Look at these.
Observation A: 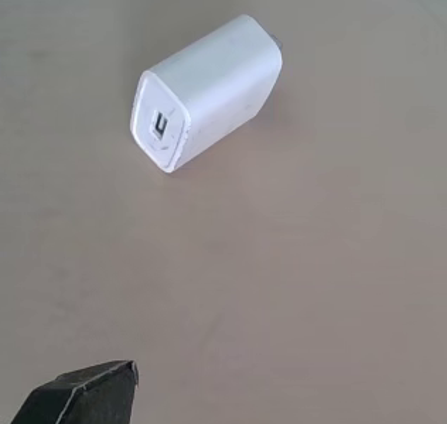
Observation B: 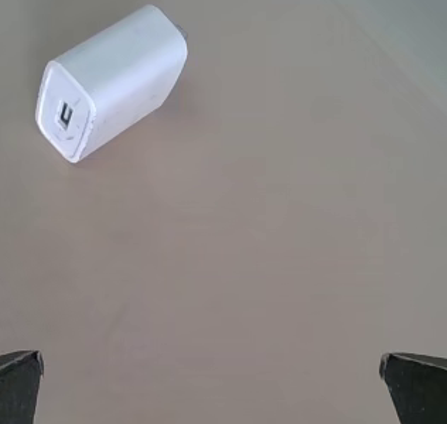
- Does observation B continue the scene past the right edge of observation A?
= yes
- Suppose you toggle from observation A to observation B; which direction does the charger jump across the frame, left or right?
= left
